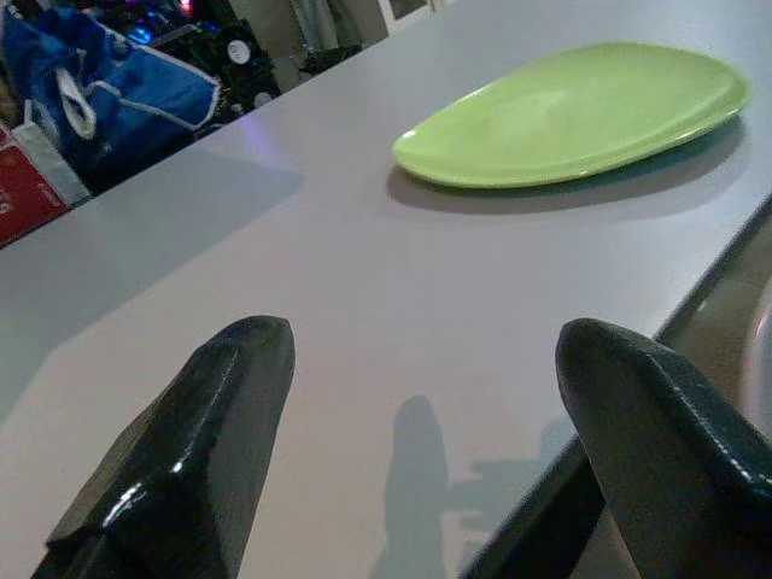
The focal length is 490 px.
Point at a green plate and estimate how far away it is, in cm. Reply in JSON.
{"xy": [579, 109], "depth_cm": 34.8}
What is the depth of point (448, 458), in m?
0.17
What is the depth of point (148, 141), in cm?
80.1
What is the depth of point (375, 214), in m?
0.34
